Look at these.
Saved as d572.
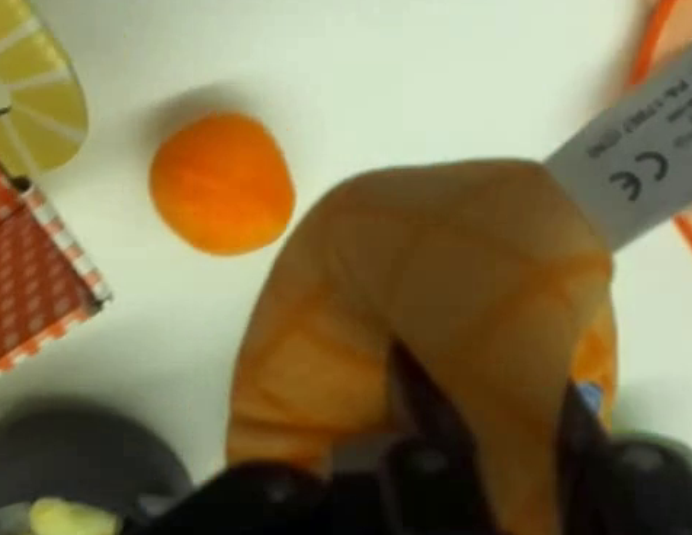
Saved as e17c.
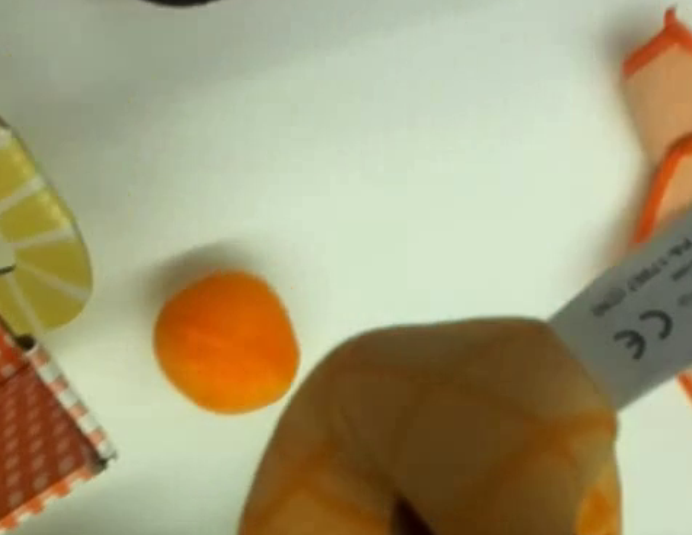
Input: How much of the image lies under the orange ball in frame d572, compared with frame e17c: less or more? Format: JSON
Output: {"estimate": "more"}
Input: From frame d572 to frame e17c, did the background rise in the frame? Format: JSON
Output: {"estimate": "no"}
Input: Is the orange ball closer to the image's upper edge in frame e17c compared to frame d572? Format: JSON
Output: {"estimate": "no"}
